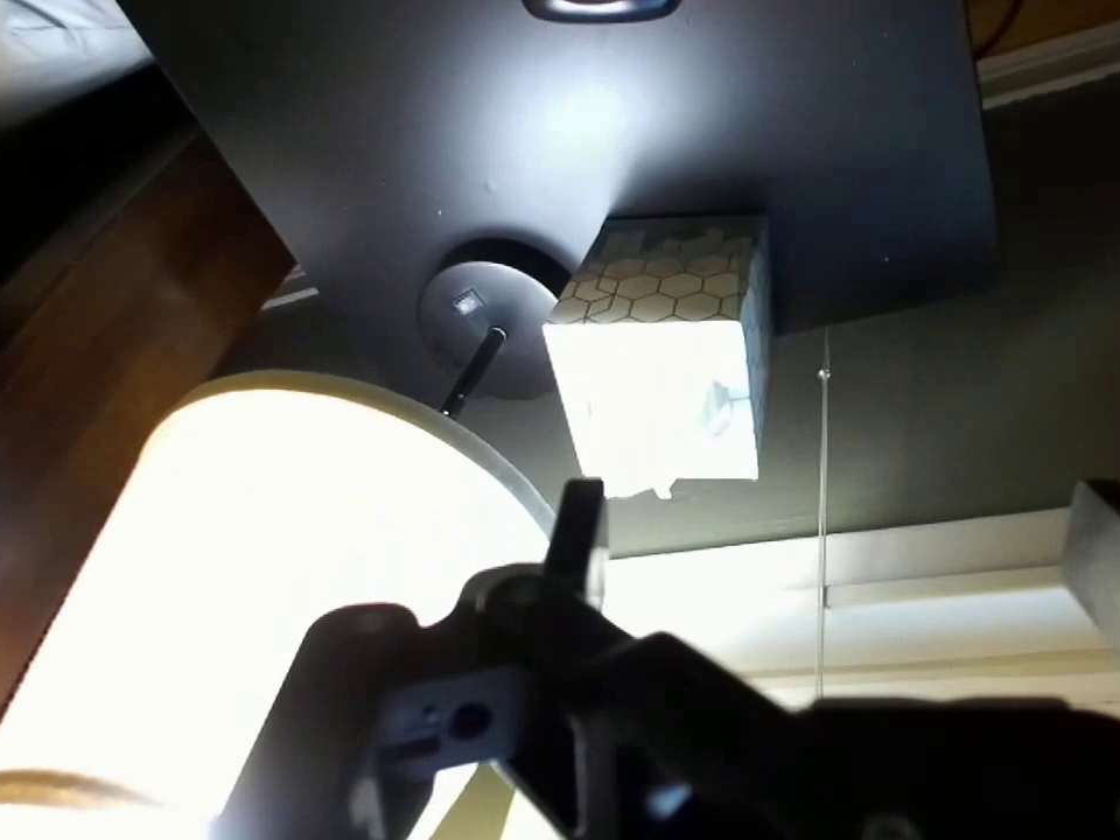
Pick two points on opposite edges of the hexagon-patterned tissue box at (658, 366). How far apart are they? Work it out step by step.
Actual size ≈ 17.3 cm
Endpoints: (653, 221), (664, 496)
Apparent size = sqrt((664 - 653)^2 + (496 - 221)^2) = 275 px
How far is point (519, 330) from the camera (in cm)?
59.6
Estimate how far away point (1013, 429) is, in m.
0.66
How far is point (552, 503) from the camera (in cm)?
75.8
